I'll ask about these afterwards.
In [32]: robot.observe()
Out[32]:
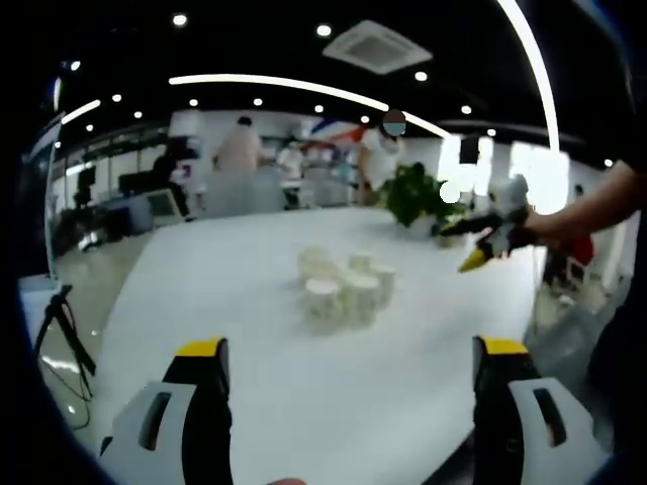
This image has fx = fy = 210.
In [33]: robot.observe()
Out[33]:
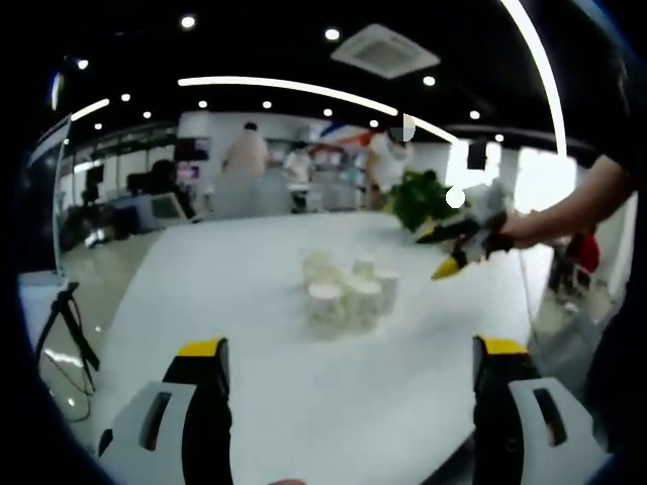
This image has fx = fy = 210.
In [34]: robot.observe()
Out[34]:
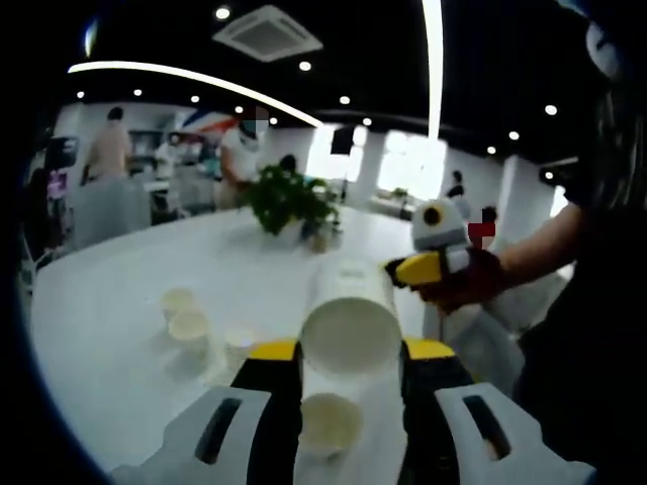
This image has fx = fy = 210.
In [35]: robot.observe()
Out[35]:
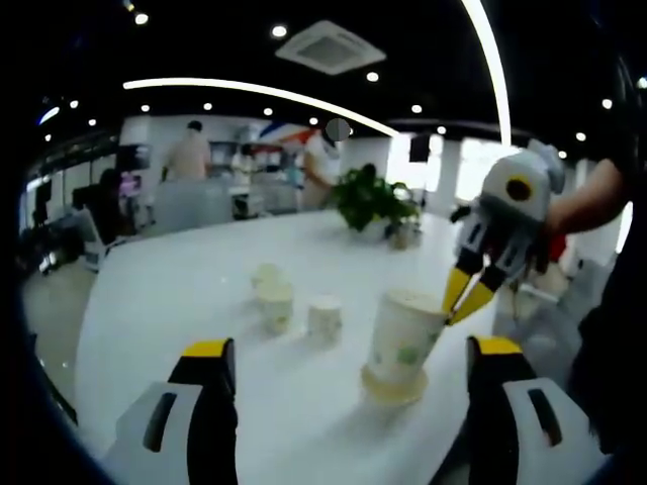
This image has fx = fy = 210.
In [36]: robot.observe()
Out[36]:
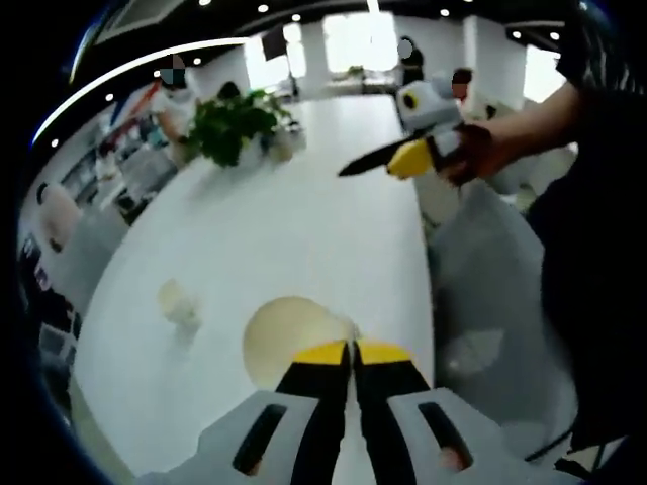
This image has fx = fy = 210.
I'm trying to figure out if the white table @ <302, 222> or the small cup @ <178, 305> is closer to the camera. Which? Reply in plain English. The closer one is the small cup.
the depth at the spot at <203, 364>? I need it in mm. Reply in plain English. The spot at <203, 364> sits about 270 mm away.
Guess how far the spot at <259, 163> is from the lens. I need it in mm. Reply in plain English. Depth: 721 mm.
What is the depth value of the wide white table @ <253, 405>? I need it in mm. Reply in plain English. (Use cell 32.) The camera is 196 mm from the wide white table @ <253, 405>.
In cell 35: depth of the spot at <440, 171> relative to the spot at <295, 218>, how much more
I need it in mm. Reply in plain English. About 3682 mm further away.
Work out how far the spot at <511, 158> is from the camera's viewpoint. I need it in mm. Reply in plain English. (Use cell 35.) Maybe 137 mm.
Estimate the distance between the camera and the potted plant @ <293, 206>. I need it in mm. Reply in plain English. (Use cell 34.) The depth is 755 mm.
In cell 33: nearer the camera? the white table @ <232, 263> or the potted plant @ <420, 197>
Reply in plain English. The white table, by the look of it.
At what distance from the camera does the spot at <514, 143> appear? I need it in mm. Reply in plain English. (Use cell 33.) The depth is 3458 mm.
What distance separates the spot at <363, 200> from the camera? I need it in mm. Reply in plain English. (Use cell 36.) That's 500 mm.
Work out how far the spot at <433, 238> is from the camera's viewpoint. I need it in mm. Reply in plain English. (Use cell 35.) 1139 mm, roughly.
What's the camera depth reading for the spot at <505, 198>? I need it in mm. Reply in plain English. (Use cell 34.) The camera is 4021 mm from the spot at <505, 198>.
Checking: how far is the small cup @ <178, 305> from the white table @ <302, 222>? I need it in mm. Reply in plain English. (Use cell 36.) Looks like 312 mm.
